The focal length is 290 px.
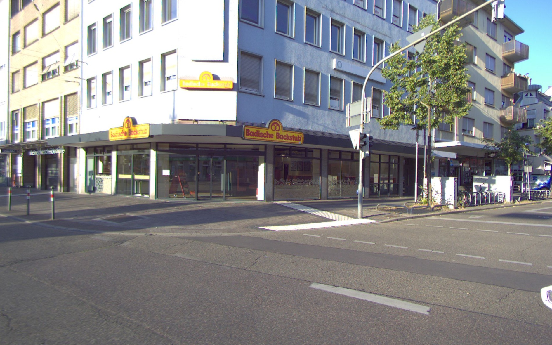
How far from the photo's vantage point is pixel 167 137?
12.0 meters

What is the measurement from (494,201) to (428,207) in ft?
22.6

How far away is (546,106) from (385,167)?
32768mm

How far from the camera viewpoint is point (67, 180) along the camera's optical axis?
19.5 meters

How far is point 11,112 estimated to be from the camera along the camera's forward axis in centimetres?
2500

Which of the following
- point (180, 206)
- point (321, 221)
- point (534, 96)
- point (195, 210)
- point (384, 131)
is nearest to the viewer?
point (321, 221)

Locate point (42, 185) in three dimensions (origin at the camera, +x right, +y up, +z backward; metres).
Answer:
(-17.43, -0.93, -21.55)

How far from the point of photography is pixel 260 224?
8.79m

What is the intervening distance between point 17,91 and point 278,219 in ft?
87.2

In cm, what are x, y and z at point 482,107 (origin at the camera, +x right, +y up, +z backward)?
(1932, 583, -2693)

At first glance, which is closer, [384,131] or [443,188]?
[443,188]

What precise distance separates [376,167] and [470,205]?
294 inches

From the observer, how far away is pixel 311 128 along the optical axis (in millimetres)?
15361

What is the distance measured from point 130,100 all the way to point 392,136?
630 inches

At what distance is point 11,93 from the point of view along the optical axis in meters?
24.4

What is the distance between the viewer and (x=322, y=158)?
1579cm

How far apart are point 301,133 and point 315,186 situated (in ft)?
12.6

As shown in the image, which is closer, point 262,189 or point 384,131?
point 262,189

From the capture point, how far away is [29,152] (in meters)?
23.8

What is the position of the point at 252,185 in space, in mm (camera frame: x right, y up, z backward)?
(-1399, -730, -17091)

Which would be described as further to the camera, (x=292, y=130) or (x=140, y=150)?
(x=140, y=150)

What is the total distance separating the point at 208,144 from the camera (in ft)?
47.1

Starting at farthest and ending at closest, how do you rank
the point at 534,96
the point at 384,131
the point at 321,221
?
the point at 534,96
the point at 384,131
the point at 321,221
